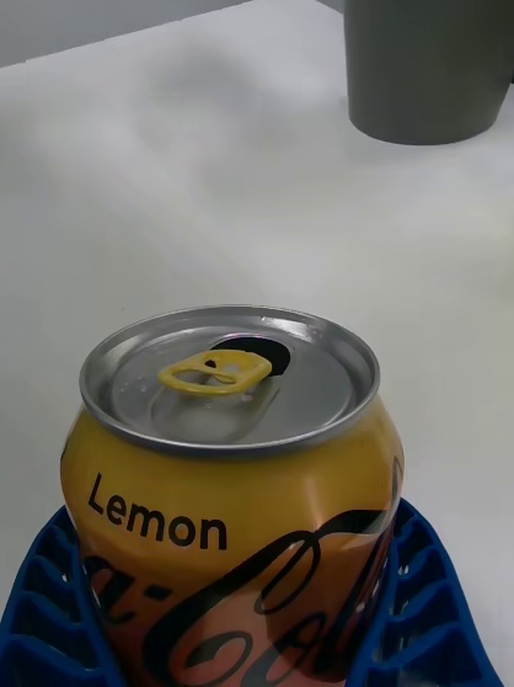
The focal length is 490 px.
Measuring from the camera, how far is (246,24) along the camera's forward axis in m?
0.907

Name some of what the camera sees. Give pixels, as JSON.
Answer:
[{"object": "can", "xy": [234, 482]}]

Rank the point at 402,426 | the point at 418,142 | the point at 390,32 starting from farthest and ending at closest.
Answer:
the point at 418,142 → the point at 390,32 → the point at 402,426

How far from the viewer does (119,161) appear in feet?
1.828

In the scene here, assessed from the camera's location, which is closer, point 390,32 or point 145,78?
point 390,32

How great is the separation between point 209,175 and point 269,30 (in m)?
0.530

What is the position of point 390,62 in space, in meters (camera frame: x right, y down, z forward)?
(0.127, -0.267, 0.455)

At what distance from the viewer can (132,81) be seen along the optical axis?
2.426 feet

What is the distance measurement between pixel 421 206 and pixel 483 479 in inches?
10.60

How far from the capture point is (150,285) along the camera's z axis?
0.400m

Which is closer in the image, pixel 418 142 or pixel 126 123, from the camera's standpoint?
pixel 418 142

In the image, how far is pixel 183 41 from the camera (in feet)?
2.840

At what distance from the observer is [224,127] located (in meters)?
0.598

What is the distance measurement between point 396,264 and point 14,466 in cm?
31.6

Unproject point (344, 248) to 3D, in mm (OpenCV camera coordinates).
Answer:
(75, -82, 417)

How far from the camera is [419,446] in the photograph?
0.285 metres

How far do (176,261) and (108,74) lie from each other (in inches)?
21.27

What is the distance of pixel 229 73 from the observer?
0.732 metres
